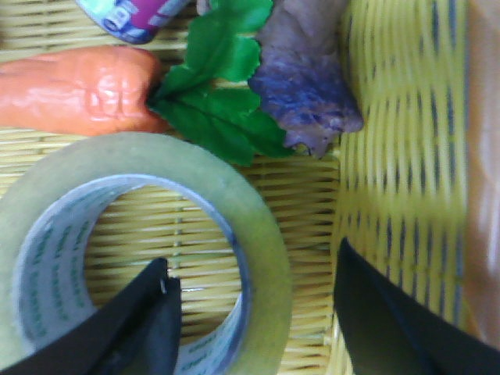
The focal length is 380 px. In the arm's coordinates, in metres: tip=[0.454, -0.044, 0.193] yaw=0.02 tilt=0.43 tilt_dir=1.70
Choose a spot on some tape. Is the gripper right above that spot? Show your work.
Tape: at (266, 258)
Going straight down, the gripper lands at: (259, 275)
Gap right in the picture ≈ 0.003 m
Gap up in the picture ≈ 0.006 m
Picture right, in the arm's axes = (cos(yaw), sin(yaw)) = (cos(0.02), sin(0.02)) = (1.000, 0.020)
Picture up, in the arm's axes = (-sin(yaw), cos(yaw)) = (-0.020, 1.000)
Move = gap right × picture right + gap up × picture up = 0.003 × (1.000, 0.020) + 0.006 × (-0.020, 1.000) = (0.003, 0.006) m
Target = tip + move = (0.454, -0.044) + (0.003, 0.006) = (0.457, -0.038) m
Distance to move = √(0.003² + 0.006²) = 0.007 m
Lined up (within 0.02 m)? 0.007 < 0.02, so yes
